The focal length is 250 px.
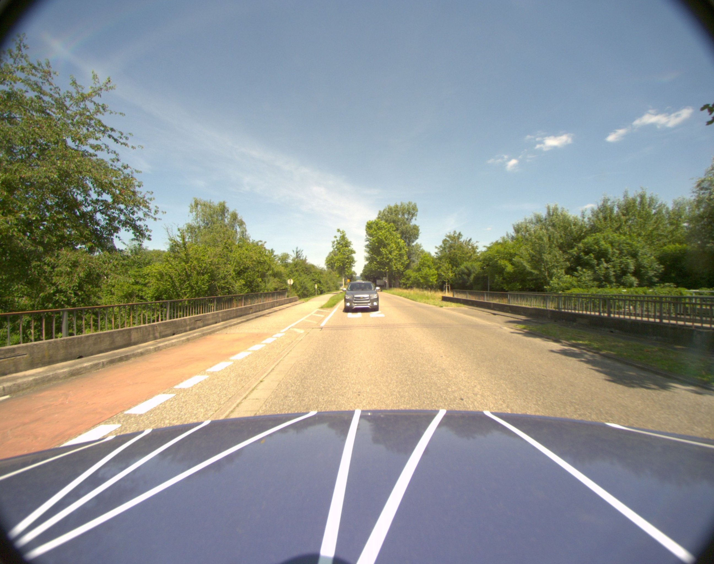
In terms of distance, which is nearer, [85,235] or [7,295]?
[7,295]

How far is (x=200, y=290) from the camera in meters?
16.1

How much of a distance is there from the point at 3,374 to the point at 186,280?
542 inches

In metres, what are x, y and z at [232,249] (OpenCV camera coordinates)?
(-11.33, -3.18, 22.65)

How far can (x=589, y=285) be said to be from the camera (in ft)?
68.0

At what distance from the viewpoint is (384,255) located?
49135 mm

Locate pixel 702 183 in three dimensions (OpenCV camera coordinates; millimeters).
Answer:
(24746, -7288, 18051)

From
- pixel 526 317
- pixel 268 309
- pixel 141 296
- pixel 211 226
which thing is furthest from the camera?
pixel 211 226

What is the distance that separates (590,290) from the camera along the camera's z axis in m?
18.7

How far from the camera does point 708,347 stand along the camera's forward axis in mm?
5009

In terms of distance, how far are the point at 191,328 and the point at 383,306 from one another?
11.0 meters

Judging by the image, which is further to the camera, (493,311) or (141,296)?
(141,296)

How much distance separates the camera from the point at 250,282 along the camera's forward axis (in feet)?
63.2

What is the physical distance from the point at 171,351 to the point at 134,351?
2.32 feet

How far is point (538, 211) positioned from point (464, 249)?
962 inches

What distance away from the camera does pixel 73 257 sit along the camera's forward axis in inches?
289

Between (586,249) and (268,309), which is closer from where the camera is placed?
(268,309)

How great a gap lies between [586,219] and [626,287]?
818cm

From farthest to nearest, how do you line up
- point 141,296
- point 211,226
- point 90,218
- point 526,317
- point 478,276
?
point 478,276
point 211,226
point 141,296
point 526,317
point 90,218

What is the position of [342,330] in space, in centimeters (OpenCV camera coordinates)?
(-53, 157, 856)

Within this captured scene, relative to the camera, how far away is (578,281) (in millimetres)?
21147

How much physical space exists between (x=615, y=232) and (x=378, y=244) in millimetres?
33880

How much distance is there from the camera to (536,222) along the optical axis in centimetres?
2997
